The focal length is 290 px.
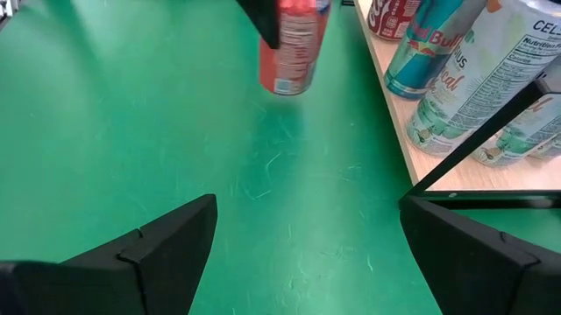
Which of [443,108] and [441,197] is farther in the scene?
[441,197]

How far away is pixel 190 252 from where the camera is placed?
0.274 ft

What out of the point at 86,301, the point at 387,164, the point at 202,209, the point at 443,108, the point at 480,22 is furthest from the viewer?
the point at 387,164

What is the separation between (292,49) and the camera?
271mm

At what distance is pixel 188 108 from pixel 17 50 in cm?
26.2

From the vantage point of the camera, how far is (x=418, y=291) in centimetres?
26.2

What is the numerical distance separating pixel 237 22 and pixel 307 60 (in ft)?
0.775

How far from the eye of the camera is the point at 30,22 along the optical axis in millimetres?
421

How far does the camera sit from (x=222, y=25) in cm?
45.4

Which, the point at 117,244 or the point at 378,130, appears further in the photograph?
the point at 378,130

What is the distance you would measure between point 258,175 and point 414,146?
0.552 feet

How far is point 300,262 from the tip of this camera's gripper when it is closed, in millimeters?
178

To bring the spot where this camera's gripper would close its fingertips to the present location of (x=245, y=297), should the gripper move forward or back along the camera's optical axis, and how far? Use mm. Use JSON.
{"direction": "forward", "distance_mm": 139}

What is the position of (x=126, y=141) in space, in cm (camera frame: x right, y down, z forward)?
(-17.9, -2.0, 32.3)

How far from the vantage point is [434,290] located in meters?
0.087

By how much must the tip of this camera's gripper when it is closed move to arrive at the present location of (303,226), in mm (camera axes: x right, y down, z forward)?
(10, 49, 178)

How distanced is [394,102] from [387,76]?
0.035 metres

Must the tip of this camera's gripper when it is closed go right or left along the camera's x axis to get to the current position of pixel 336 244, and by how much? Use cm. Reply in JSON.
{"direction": "right", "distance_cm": 4.2}

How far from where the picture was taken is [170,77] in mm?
383

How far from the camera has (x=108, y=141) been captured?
321 mm

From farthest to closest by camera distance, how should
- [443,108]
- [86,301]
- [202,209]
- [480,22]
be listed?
[443,108] > [480,22] > [202,209] > [86,301]

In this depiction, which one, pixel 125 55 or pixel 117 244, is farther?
pixel 125 55

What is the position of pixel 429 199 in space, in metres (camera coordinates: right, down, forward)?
(0.160, 0.044, 0.308)

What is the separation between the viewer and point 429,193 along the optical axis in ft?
0.904

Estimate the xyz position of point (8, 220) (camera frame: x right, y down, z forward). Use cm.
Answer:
(-25.9, 5.8, 26.6)

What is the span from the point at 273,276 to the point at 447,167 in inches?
6.97
